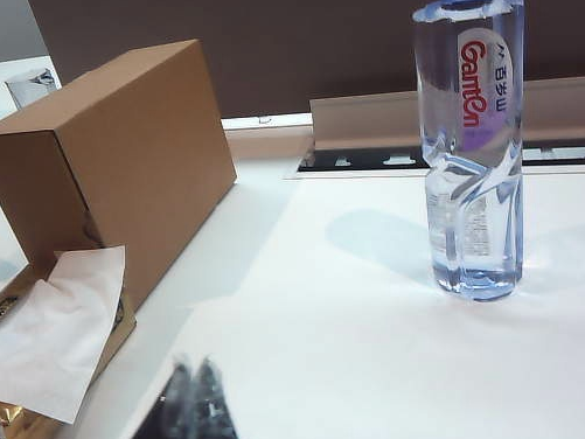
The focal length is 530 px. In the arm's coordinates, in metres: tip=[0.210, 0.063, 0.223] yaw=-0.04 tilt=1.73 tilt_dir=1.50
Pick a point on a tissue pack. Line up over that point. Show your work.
Tissue pack: pixel (8, 354)
Where the gripper would land: below the image
Error right in the image ≈ -0.183 m
Error up in the image ≈ 0.201 m
Image right, in the arm's axes = (cos(yaw), sin(yaw)) = (cos(-0.04), sin(-0.04)) = (0.999, -0.040)
Image up, in the arm's axes = (-sin(yaw), cos(yaw)) = (0.040, 0.999)
Move = error right × image right + error up × image up = -0.183 × (0.999, -0.040) + 0.201 × (0.040, 0.999) = (-0.175, 0.208) m
Target = tip + move = (0.210, 0.063) + (-0.175, 0.208) = (0.035, 0.271) m
Distance to move = √((-0.175)² + 0.208²) = 0.272 m
Lined up already (within 0.02 m)? 0.272 ≥ 0.02, so no
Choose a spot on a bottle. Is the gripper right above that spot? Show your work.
Bottle: pixel (473, 131)
Where the gripper would land: below the image
Error right in the image ≈ 0.134 m
Error up in the image ≈ 0.239 m
Image right, in the arm's axes = (cos(yaw), sin(yaw)) = (cos(-0.04), sin(-0.04)) = (0.999, -0.040)
Image up, in the arm's axes = (-sin(yaw), cos(yaw)) = (0.040, 0.999)
Move = error right × image right + error up × image up = 0.134 × (0.999, -0.040) + 0.239 × (0.040, 0.999) = (0.143, 0.233) m
Target = tip + move = (0.210, 0.063) + (0.143, 0.233) = (0.353, 0.296) m
Distance to move = √(0.143² + 0.233²) = 0.273 m
Lined up (within 0.02 m)? 0.273 ≥ 0.02, so no
